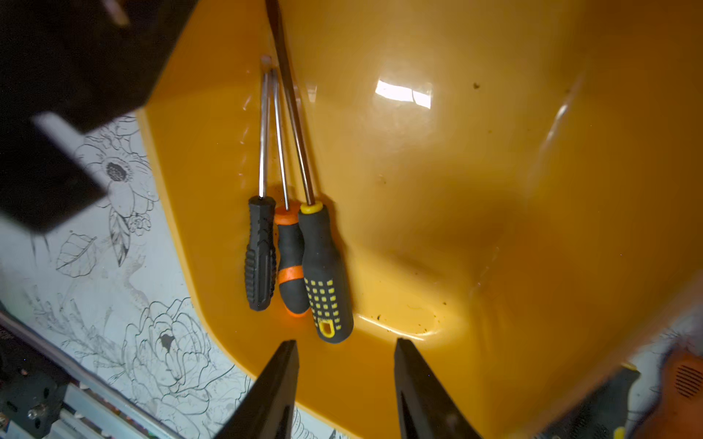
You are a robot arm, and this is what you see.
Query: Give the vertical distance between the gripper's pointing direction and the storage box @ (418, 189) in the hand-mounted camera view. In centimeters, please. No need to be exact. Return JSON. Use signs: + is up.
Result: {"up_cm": 4}
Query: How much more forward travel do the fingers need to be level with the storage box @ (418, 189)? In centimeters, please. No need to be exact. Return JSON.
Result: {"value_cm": 6}
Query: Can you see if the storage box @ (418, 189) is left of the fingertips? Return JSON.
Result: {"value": false}
